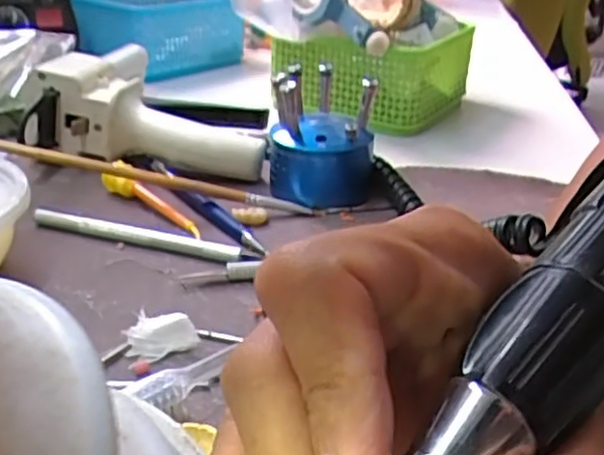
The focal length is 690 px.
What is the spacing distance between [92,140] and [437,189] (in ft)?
0.696

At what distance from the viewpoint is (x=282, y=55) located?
53.1 cm

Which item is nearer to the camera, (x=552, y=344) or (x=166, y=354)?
(x=552, y=344)

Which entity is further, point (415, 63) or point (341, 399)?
point (415, 63)

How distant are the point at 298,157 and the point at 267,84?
12.18 inches

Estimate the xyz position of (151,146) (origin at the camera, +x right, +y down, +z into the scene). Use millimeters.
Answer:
(-91, -49, 416)

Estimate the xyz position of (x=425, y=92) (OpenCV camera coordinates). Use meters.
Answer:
(0.089, -0.097, 0.496)

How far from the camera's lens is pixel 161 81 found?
23.96 inches

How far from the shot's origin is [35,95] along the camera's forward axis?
428 millimetres

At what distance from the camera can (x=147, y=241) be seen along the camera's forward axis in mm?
345

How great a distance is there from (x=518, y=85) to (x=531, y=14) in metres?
0.159

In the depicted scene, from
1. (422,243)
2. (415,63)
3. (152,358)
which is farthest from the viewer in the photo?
(415,63)

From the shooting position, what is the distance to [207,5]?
0.647 meters

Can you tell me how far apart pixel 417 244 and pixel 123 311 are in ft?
0.623

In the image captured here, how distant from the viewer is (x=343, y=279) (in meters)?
0.123

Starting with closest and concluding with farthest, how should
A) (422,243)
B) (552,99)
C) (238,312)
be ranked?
(422,243)
(238,312)
(552,99)

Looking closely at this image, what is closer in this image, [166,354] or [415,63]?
[166,354]

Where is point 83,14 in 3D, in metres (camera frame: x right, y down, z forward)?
(-0.196, -0.191, 0.624)

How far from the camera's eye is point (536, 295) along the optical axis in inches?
5.43

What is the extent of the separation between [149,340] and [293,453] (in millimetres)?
155

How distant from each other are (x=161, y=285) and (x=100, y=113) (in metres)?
0.151

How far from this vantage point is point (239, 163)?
0.407m

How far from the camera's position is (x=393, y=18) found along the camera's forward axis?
1.826ft
